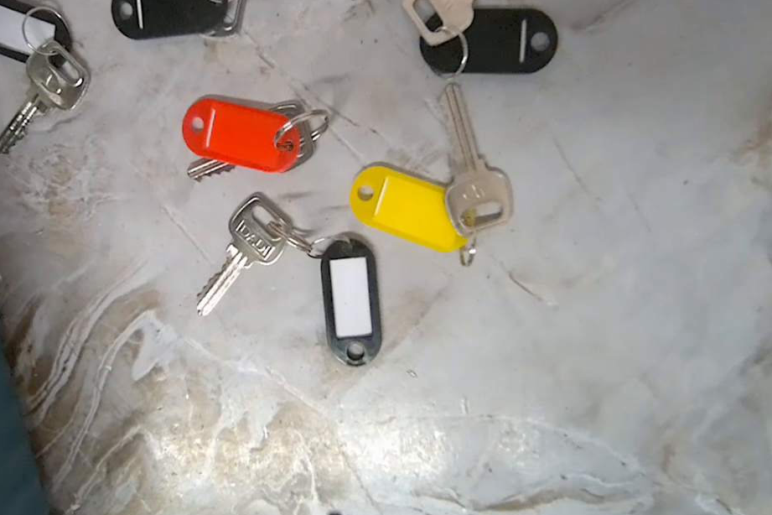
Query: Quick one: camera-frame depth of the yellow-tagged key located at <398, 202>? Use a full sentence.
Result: From where the picture was taken, the yellow-tagged key located at <398, 202> is about 21.8 cm away.
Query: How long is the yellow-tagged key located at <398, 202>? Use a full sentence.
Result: Based on the photo, the length of the yellow-tagged key located at <398, 202> is estimated at 4.0 cm.
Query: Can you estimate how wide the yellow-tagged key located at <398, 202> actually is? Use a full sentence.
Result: To grasp the yellow-tagged key located at <398, 202>, the gripper must open about 2.2 cm.
